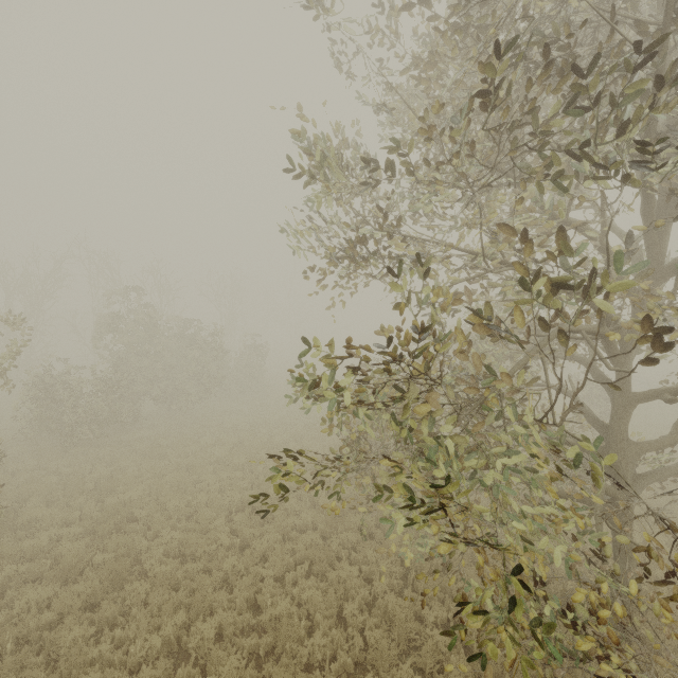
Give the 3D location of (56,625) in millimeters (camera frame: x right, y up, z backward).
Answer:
(-6122, -6214, -7352)

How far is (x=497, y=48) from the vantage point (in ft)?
8.95

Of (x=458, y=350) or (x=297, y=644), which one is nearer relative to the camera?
(x=458, y=350)

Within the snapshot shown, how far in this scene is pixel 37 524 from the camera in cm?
1005

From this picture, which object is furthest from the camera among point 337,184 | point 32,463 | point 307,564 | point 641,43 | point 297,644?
point 32,463

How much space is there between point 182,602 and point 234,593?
3.86 feet

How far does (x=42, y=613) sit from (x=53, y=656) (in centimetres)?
152

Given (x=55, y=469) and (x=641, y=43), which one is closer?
(x=641, y=43)

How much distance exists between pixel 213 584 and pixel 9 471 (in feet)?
37.4

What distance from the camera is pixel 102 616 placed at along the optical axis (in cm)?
738

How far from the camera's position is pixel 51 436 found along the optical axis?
1722 centimetres

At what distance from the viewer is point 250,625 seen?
759cm

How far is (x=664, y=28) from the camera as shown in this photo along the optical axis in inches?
150

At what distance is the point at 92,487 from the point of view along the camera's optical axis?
12555 mm

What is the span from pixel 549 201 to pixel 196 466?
14474 mm

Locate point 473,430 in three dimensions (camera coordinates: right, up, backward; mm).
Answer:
(1723, -1178, -4359)

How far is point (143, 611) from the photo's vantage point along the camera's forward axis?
750 centimetres

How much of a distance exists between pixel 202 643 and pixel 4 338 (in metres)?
27.0

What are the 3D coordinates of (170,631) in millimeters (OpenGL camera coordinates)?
(-3464, -6005, -6949)

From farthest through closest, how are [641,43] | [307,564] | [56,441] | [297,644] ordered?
[56,441] > [307,564] > [297,644] > [641,43]

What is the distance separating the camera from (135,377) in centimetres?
1850

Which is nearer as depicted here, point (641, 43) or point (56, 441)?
point (641, 43)

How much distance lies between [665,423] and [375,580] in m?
24.3
